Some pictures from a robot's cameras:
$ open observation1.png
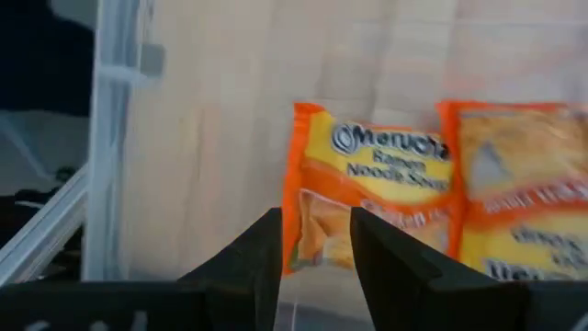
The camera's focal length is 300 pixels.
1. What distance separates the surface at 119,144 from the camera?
247 mm
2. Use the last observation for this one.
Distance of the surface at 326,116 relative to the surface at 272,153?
51 mm
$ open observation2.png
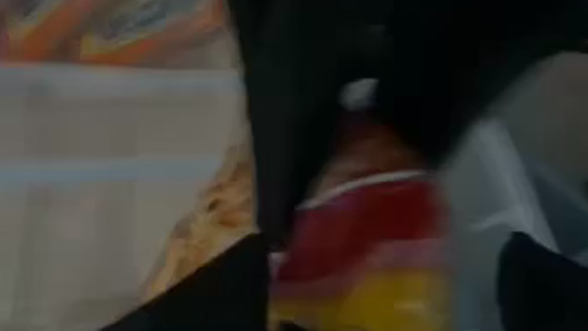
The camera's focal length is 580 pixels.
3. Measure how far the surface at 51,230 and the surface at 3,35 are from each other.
104 mm
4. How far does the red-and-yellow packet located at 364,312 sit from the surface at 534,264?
34 mm
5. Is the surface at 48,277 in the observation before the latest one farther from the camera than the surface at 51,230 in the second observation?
No
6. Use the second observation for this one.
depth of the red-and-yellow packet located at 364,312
109 mm
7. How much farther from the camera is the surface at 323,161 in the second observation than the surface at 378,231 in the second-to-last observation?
38 mm
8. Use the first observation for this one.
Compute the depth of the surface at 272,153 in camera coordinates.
231 mm
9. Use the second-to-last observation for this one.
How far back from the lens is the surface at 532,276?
175 mm
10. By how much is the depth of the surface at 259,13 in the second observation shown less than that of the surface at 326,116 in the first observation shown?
100 mm
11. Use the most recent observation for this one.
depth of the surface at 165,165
318 mm
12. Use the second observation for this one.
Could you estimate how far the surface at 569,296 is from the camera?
77 mm
